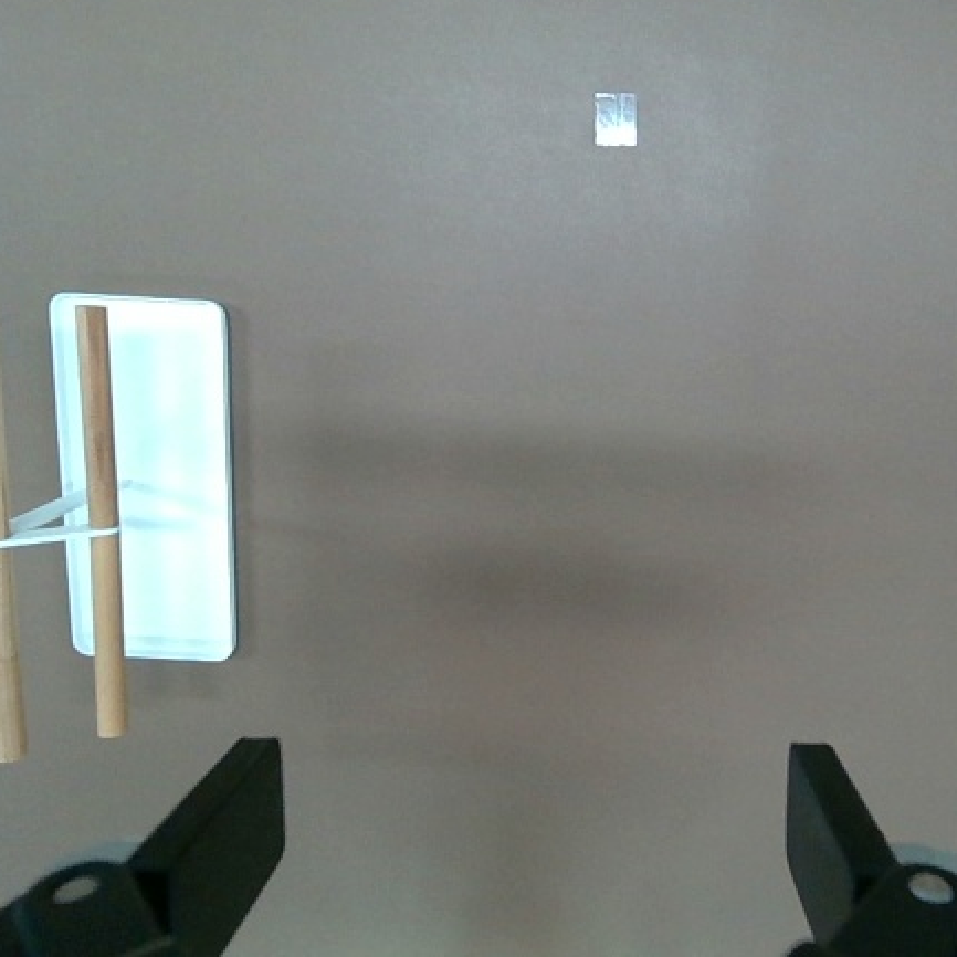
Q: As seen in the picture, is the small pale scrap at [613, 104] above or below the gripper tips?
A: above
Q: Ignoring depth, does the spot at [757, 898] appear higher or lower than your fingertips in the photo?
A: lower
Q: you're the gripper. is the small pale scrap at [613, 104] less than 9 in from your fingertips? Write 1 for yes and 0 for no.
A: 0
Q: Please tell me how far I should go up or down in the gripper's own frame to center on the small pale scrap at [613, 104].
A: 9.1 in up
